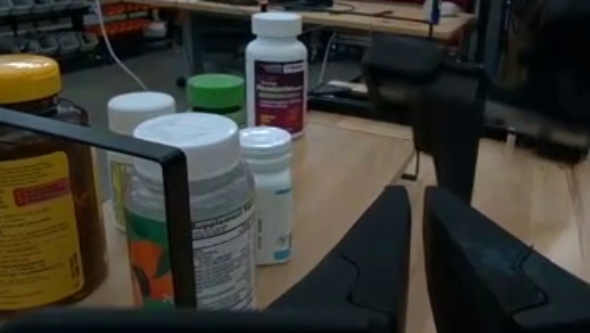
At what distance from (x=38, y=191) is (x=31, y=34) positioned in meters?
4.094

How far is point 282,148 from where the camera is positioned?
33.8 cm

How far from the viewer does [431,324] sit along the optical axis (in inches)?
13.88

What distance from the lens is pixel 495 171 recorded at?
607mm

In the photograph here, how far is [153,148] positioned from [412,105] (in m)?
0.103

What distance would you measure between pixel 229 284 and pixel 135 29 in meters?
4.672

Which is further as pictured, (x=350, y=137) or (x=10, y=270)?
(x=350, y=137)

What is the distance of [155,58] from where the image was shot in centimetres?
441.6

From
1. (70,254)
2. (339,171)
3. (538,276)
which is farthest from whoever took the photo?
(339,171)

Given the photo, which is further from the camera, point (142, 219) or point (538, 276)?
point (142, 219)

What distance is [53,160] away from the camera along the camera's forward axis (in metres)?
0.292

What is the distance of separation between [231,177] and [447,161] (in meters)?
0.110

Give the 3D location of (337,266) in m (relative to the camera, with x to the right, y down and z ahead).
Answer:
(0.006, 0.014, 0.071)

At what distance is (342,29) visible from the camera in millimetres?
2204

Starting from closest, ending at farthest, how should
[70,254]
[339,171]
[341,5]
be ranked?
[70,254] → [339,171] → [341,5]

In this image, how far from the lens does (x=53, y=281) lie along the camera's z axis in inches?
12.29

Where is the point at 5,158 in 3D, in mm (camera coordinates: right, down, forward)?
(-143, -5, 282)

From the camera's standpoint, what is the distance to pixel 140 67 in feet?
13.570

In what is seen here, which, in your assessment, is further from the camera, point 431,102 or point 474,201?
point 474,201

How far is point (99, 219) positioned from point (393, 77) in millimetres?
211

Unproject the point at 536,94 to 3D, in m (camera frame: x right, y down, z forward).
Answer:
(0.097, -0.028, 0.193)

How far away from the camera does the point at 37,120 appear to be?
0.753 feet

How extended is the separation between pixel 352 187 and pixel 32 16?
4025 mm
